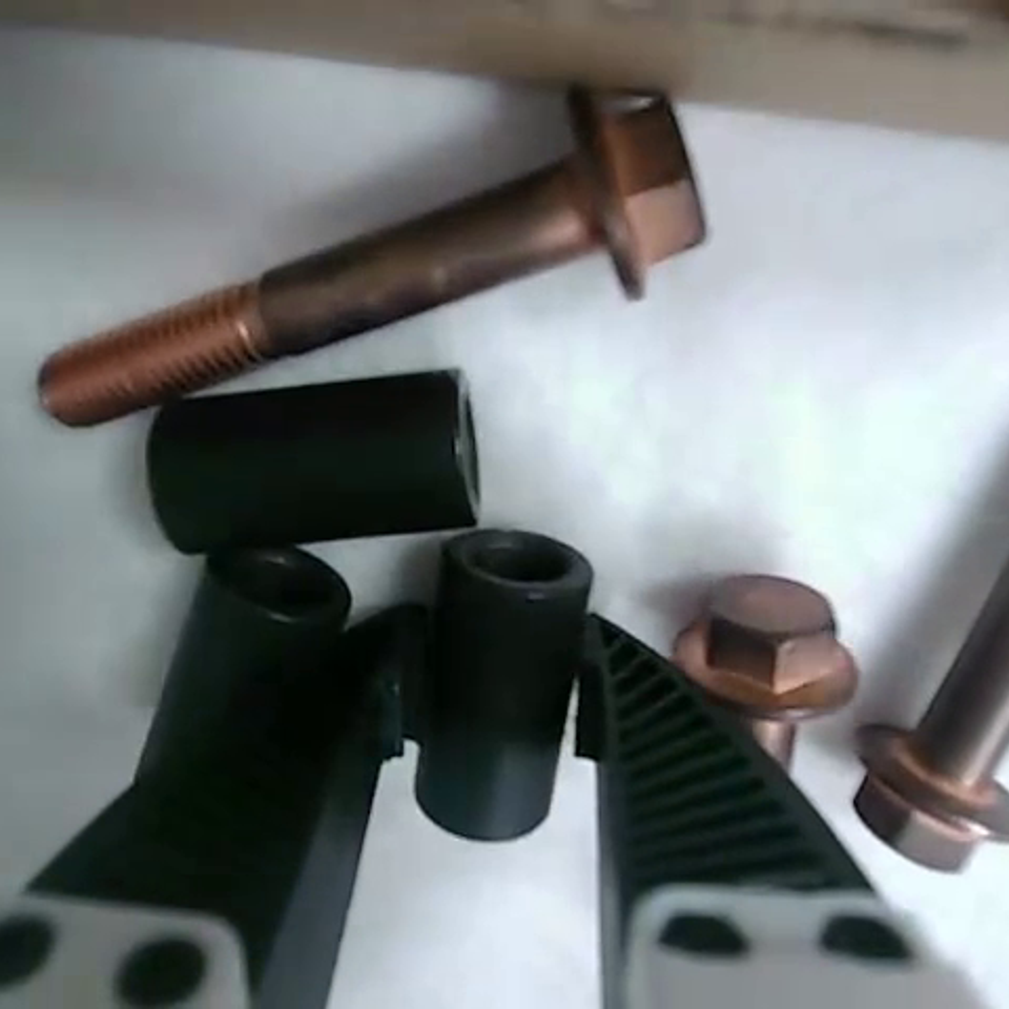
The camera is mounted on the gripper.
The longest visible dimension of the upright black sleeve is 1.7 in.
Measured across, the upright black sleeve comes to 0.8 in.
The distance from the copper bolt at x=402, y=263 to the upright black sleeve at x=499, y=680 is 2.1 in.
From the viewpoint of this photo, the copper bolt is 4.4 in away.
